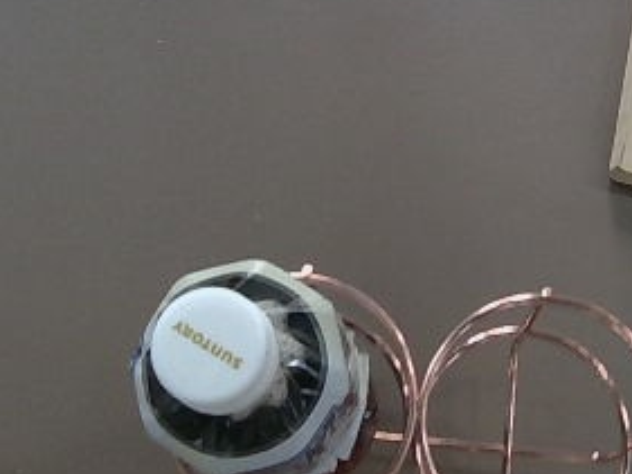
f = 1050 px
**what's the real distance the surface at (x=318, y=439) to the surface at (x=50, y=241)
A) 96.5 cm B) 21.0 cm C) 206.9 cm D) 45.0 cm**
B

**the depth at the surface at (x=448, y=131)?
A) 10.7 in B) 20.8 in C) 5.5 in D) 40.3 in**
B

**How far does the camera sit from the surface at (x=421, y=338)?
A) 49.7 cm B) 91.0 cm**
A

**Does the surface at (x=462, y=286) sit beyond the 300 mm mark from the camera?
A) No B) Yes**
B

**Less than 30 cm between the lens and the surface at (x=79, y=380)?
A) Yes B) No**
B

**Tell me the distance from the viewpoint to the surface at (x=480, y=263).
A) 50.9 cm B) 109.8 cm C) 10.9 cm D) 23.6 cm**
A

